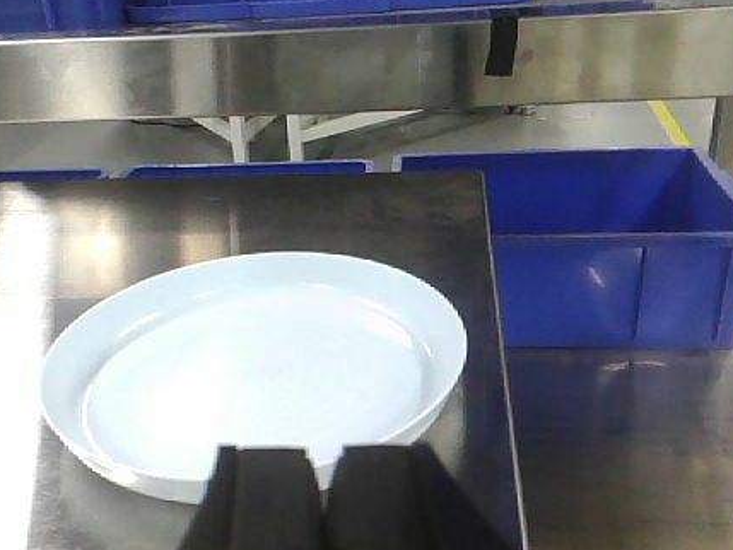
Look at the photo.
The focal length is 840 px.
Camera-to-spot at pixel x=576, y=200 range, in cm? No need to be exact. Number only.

105

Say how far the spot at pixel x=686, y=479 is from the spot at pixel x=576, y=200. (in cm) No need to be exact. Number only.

37

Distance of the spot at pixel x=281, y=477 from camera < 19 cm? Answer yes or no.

Yes.

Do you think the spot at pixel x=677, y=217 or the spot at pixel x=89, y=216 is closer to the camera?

spot at pixel x=89, y=216

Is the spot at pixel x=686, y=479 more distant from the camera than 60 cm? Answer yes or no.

Yes.

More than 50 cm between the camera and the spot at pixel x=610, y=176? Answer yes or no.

Yes.

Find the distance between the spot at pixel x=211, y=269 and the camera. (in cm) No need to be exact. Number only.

44

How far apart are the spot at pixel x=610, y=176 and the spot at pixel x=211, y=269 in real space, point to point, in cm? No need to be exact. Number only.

72

